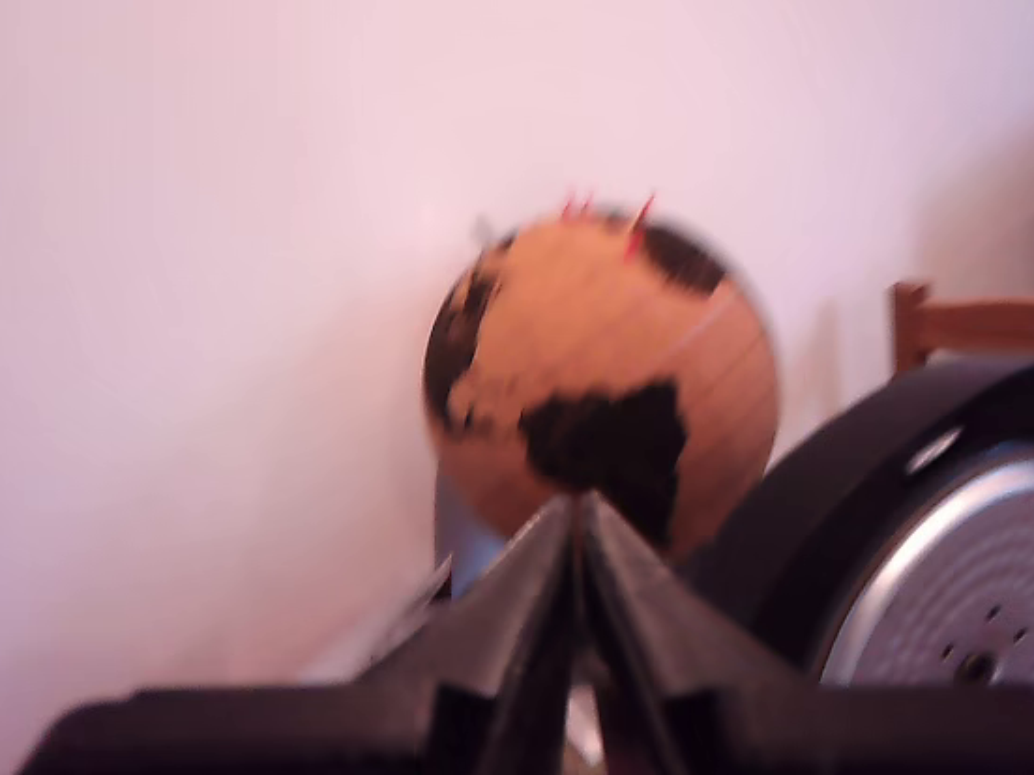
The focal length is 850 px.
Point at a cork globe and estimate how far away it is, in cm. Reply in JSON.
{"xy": [598, 354], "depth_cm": 48.3}
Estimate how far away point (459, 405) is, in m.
0.508
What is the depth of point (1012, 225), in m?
1.087
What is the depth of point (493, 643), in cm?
8.7
